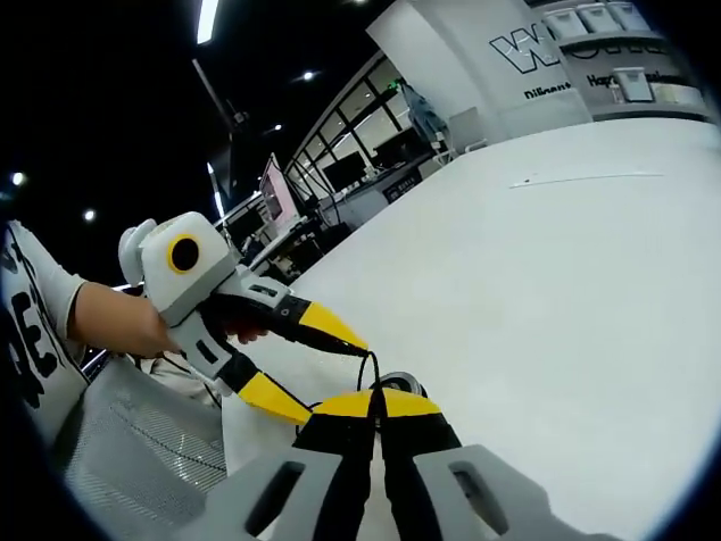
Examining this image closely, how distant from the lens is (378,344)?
0.717ft

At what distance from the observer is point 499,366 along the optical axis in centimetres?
12.4

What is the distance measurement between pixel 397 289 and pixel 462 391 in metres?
0.170

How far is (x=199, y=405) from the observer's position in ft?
0.837

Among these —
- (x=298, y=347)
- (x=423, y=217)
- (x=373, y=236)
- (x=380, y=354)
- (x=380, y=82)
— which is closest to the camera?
(x=380, y=354)

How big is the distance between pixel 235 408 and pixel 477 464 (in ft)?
1.049

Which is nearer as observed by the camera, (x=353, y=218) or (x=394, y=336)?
(x=394, y=336)

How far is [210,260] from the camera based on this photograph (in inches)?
6.16

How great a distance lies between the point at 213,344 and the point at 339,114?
460.5 centimetres

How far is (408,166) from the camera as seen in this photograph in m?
2.058

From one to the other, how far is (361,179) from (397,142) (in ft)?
2.490

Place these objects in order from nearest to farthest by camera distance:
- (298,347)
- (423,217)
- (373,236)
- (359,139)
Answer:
(298,347)
(423,217)
(373,236)
(359,139)

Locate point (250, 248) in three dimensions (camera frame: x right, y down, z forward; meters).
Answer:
(-1.798, -0.369, 3.648)

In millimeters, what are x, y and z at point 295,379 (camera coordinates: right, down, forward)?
(-74, 121, 243)

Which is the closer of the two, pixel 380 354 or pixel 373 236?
pixel 380 354

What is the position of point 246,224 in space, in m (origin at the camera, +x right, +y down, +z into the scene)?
(-1.746, -0.708, 3.339)

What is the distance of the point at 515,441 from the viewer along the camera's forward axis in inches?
3.09

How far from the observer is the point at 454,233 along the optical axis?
325mm

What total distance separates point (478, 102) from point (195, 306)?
243.6 cm

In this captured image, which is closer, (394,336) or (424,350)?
(424,350)

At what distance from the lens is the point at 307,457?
0.050m

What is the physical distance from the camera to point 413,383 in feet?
0.448

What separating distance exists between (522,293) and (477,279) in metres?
0.056
